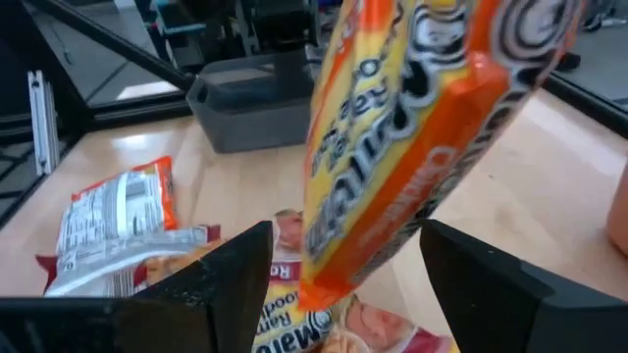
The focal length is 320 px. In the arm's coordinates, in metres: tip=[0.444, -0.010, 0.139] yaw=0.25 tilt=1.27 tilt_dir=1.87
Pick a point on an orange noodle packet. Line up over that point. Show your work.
Orange noodle packet: at (435, 64)
Going straight down, the gripper lands at: (345, 231)
Offset right in the image ~ 0.021 m
Offset up in the image ~ -0.016 m (measured in the arm's xy plane; from this camera angle, the point appears above the landing spot)
Image right, in the arm's axes = (cos(yaw), sin(yaw)) = (cos(0.25), sin(0.25)) = (0.969, 0.247)
Image up, in the arm's axes = (-sin(yaw), cos(yaw)) = (-0.247, 0.969)
Move = offset right * image right + offset up * image up = 0.021 * (0.969, 0.247) + (-0.016) * (-0.247, 0.969) = (0.024, -0.010) m
Target = tip + move = (0.444, -0.010) + (0.024, -0.010) = (0.468, -0.020) m
Distance to move = sqrt(0.024**2 + (-0.010)**2) = 0.026 m
Lined up to begin with (within 0.02 m)? 0.026 >= 0.02, so no
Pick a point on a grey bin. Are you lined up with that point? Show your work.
Grey bin: at (249, 93)
Going straight down, the gripper lands at: (345, 231)
Offset right in the image ~ -0.129 m
Offset up in the image ~ 0.389 m
Image right, in the arm's axes = (cos(yaw), sin(yaw)) = (cos(0.25), sin(0.25)) = (0.969, 0.247)
Image up, in the arm's axes = (-sin(yaw), cos(yaw)) = (-0.247, 0.969)
Move = offset right * image right + offset up * image up = -0.129 * (0.969, 0.247) + 0.389 * (-0.247, 0.969) = (-0.221, 0.345) m
Target = tip + move = (0.444, -0.010) + (-0.221, 0.345) = (0.223, 0.335) m
Distance to move = sqrt((-0.221)**2 + 0.345**2) = 0.410 m
Lined up (within 0.02 m)? 0.410 >= 0.02, so no
